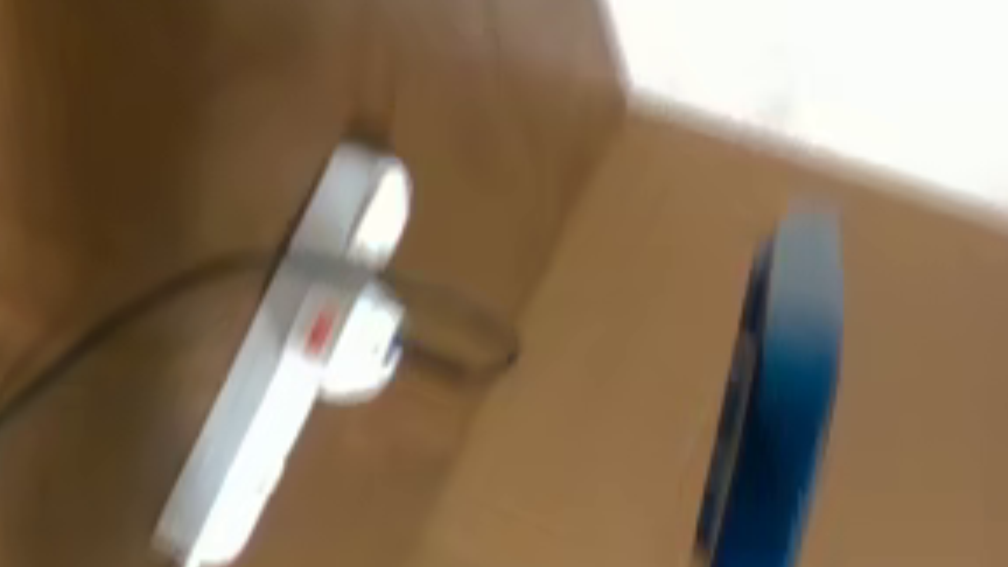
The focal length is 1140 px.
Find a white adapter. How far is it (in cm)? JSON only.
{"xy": [320, 351], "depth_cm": 50.3}
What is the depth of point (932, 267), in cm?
83.3
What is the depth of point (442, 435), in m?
0.887
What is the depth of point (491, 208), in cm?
76.9
